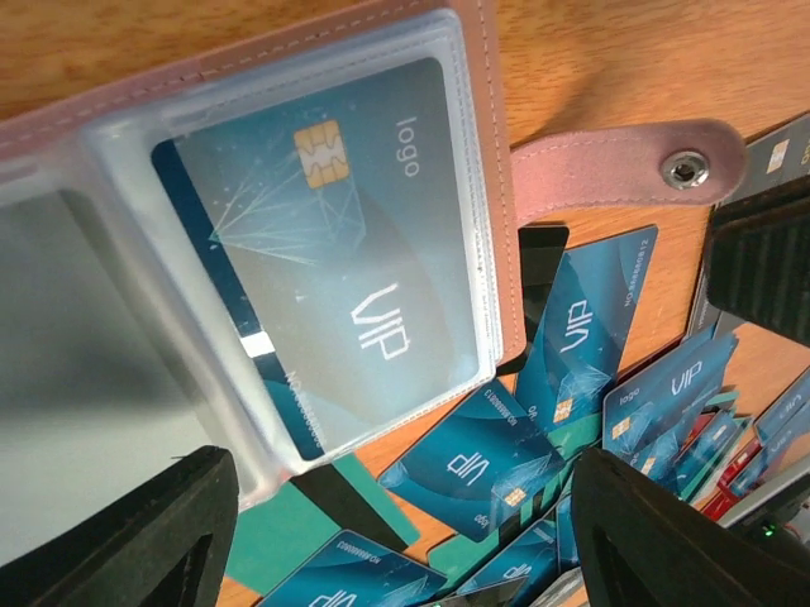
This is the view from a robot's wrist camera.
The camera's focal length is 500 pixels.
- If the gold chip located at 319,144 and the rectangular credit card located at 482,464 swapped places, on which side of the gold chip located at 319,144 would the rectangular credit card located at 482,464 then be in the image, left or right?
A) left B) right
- A
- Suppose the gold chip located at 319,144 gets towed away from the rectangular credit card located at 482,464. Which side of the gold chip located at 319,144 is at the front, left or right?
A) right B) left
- B
